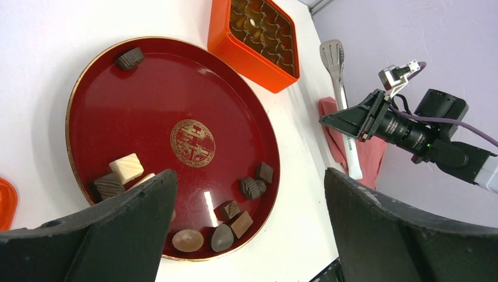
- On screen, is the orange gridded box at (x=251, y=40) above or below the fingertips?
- In the picture, the orange gridded box at (x=251, y=40) is above the fingertips.
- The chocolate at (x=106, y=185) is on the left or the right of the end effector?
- Left, as far as I can tell.
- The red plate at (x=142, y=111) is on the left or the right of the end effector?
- Left, as far as I can tell.
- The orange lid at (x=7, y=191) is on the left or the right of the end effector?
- Left, as far as I can tell.
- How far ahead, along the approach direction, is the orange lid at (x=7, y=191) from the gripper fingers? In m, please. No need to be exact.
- Roughly 0.02 m.
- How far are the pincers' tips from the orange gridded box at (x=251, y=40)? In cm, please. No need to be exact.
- The orange gridded box at (x=251, y=40) is 38 cm away.
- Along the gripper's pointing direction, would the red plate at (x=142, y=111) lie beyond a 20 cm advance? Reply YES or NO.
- NO
